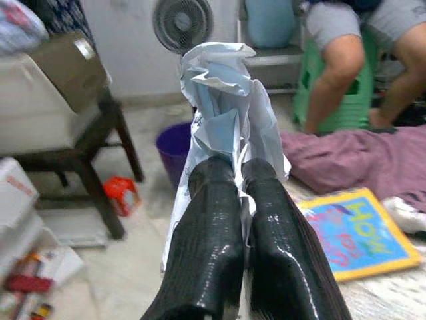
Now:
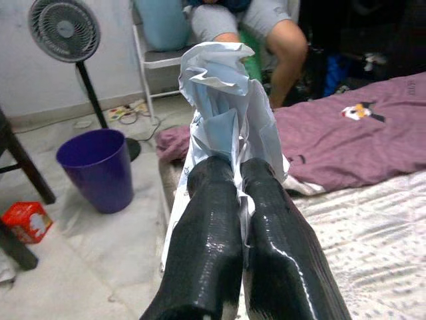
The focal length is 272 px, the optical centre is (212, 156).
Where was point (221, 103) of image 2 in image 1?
moved
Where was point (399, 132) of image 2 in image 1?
out of view
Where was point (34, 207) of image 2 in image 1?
[128, 183]
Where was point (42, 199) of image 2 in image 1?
[134, 177]
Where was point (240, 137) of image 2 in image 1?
moved
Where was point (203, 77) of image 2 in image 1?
moved
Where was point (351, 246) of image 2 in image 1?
out of view
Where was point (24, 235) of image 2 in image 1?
[117, 207]
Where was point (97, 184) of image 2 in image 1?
hidden
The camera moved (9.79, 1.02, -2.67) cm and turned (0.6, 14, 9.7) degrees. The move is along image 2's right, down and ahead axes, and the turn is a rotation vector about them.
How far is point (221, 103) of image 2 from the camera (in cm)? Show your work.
Match in image 1: it moved, so can't triangulate
Depth ≈ 9.7 cm
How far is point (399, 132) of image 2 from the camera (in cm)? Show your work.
Match in image 1: out of view, so can't triangulate
Depth ≈ 71.8 cm
